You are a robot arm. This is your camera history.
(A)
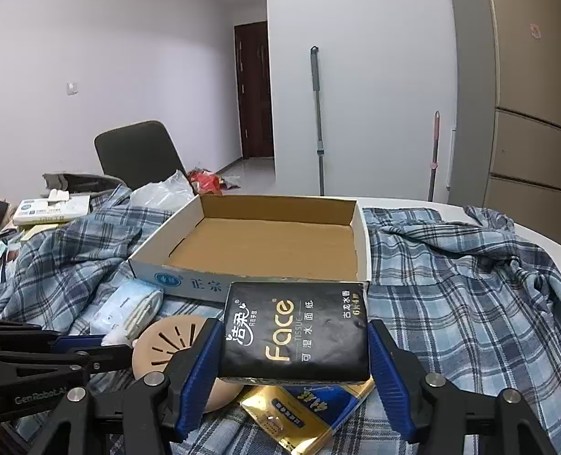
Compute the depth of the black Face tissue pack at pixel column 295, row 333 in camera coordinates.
10.9 cm
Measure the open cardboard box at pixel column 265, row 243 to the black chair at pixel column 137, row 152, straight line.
84.1 cm
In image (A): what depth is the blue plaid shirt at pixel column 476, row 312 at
22.0 cm
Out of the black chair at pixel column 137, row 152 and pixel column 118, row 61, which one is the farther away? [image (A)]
pixel column 118, row 61
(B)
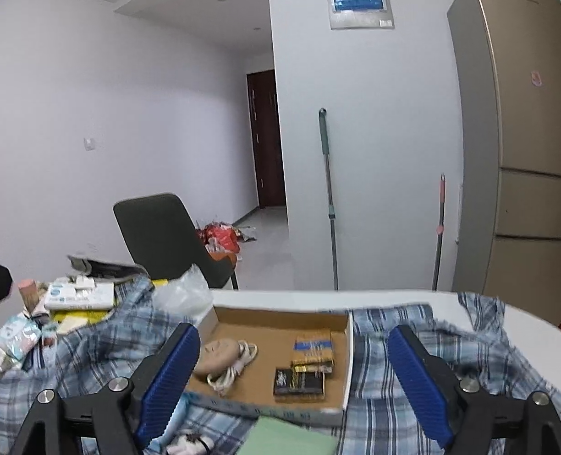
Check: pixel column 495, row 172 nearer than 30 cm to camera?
no
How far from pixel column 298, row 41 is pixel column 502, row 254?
137.9 cm
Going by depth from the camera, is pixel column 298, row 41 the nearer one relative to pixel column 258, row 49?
yes
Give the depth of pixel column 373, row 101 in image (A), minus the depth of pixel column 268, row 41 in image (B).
-190.5 cm
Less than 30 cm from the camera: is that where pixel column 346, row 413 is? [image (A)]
yes
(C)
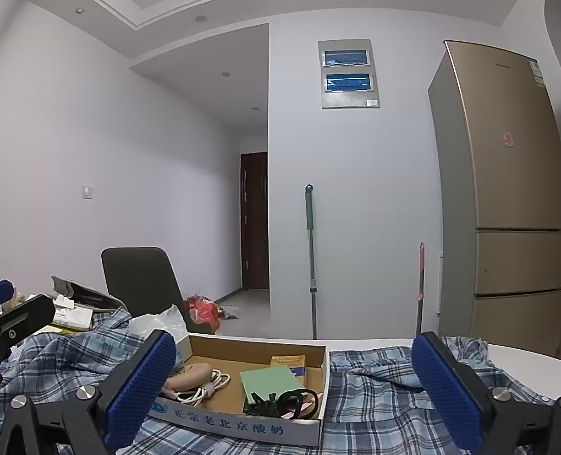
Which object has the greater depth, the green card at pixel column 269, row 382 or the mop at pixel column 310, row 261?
the mop
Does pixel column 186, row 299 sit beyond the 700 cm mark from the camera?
no
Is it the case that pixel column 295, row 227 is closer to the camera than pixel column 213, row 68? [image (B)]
yes
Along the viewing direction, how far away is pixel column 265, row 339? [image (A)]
10.8 cm
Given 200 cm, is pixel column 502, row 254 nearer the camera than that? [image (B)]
yes
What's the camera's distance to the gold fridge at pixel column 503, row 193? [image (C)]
81.0 cm
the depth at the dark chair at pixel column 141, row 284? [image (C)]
102.3 cm
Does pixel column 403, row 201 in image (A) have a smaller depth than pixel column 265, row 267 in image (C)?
yes
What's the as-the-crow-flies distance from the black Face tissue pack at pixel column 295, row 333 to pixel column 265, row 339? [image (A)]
1.2 cm
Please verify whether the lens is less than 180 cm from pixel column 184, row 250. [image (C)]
no
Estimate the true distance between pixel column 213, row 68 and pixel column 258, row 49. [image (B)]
87.1 cm
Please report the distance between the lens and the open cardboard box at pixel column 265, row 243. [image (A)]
36.2 cm
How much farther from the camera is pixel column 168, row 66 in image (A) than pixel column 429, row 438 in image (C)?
207.6 cm
